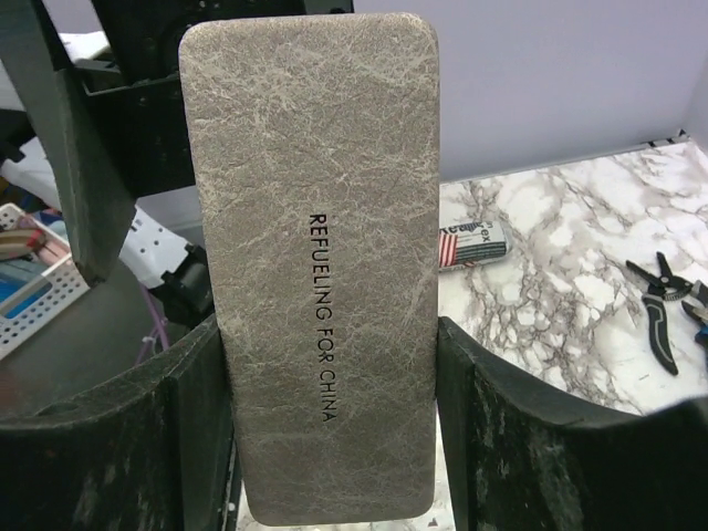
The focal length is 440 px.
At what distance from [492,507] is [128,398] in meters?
0.070

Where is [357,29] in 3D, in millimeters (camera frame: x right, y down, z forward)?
(0, -57, 103)

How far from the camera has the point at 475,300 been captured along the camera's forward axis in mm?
586

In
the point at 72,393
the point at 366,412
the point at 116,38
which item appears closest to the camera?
the point at 366,412

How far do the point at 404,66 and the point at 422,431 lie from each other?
105 millimetres

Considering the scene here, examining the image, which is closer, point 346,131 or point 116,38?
point 346,131

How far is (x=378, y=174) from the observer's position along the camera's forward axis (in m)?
0.112

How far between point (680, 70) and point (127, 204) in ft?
2.725

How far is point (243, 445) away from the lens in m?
0.134

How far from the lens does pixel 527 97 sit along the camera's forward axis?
2.291 feet

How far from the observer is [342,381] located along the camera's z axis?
12.9 centimetres

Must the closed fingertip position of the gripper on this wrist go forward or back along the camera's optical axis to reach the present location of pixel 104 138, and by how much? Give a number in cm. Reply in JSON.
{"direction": "forward", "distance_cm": 3.2}

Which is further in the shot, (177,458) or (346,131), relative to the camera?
(346,131)

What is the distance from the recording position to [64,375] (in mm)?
646

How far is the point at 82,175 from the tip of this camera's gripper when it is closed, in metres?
0.106

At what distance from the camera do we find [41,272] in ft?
2.404

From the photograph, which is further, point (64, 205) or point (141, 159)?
point (141, 159)

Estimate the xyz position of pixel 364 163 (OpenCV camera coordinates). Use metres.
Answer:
(0.002, -0.027, 0.111)

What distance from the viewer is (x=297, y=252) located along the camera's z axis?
0.117m

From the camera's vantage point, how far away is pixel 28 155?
426mm

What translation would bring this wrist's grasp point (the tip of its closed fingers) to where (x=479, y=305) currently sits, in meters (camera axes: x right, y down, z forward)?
(0.169, 0.030, 0.430)

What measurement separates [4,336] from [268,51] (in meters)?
0.815

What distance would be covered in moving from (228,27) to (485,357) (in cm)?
9.9

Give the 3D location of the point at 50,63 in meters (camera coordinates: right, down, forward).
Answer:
(-0.112, -0.075, 0.156)

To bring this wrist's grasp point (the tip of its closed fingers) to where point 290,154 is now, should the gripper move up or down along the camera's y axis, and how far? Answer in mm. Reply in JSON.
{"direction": "up", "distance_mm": 48}

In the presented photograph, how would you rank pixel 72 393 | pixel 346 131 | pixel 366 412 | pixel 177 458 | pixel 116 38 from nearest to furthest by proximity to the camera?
pixel 177 458
pixel 346 131
pixel 366 412
pixel 116 38
pixel 72 393

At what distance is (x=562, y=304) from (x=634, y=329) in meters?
0.083
